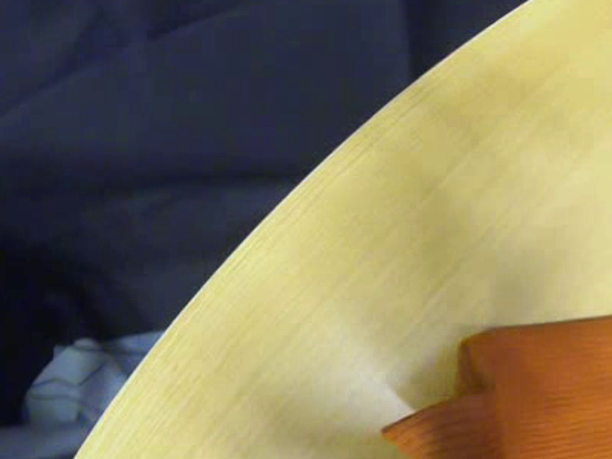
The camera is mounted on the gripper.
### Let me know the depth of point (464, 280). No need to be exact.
around 18 cm

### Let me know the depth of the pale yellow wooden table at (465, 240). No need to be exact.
around 19 cm

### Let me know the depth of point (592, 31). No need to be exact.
around 22 cm

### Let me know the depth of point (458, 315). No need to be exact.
around 18 cm

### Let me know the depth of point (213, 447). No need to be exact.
around 18 cm

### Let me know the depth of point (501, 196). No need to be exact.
around 19 cm

